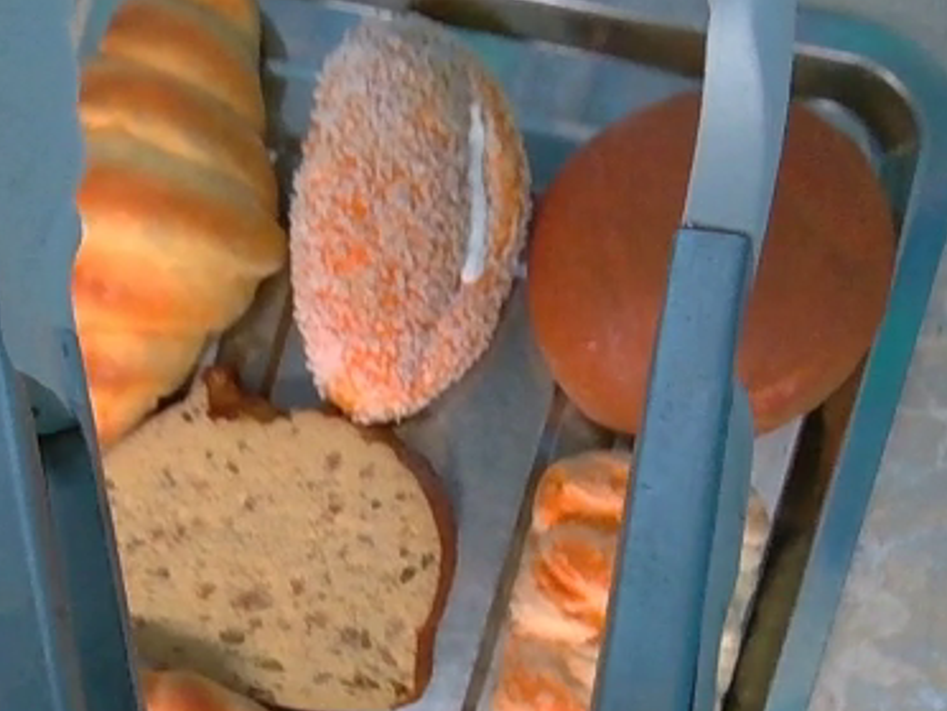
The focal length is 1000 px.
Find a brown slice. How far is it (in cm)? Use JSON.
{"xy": [286, 541], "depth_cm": 28.0}
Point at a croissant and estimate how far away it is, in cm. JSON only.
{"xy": [179, 192], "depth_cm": 26.4}
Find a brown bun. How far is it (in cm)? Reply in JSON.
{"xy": [609, 215], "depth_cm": 25.0}
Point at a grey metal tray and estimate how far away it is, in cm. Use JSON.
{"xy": [586, 44], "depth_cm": 29.5}
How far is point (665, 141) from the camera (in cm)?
25.1
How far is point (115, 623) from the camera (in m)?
0.091
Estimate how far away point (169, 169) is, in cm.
26.4
